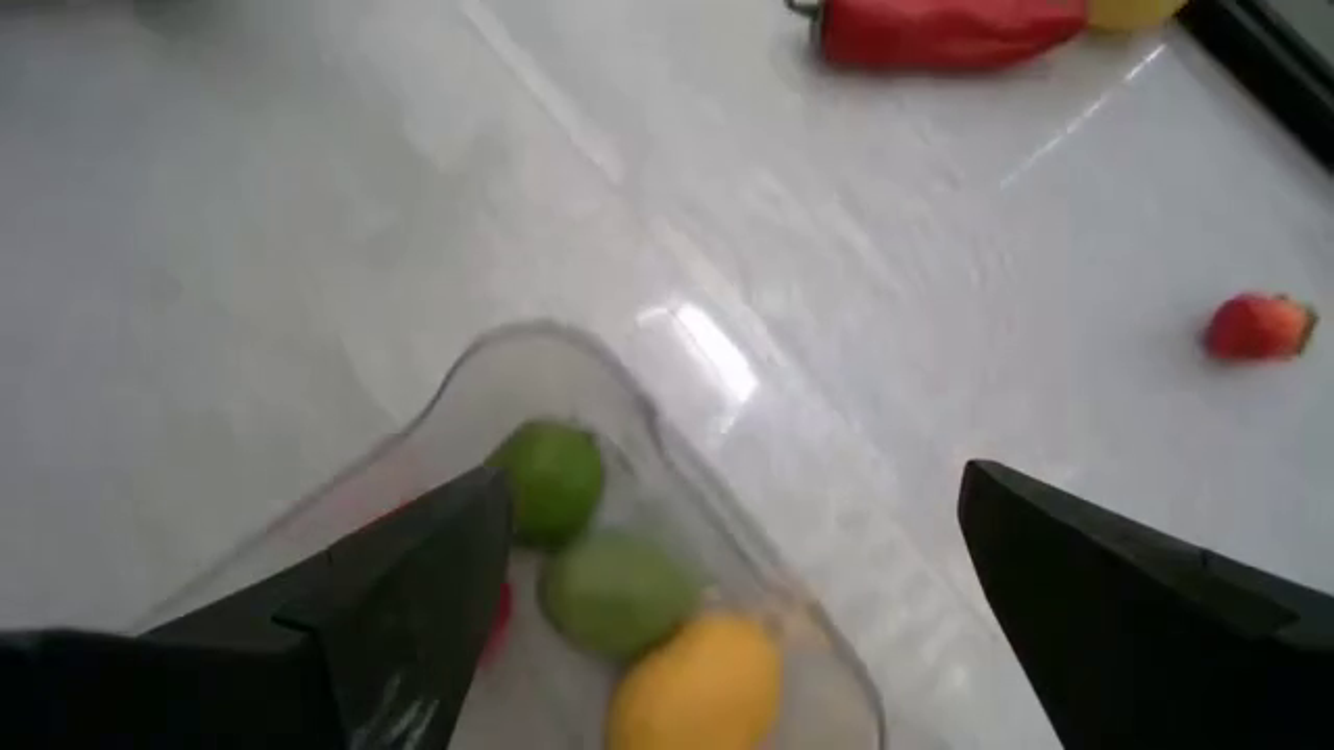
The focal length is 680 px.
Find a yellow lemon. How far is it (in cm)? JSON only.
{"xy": [699, 684], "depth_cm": 23.2}
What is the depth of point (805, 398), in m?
0.308
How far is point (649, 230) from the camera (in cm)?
32.3
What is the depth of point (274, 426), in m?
0.300
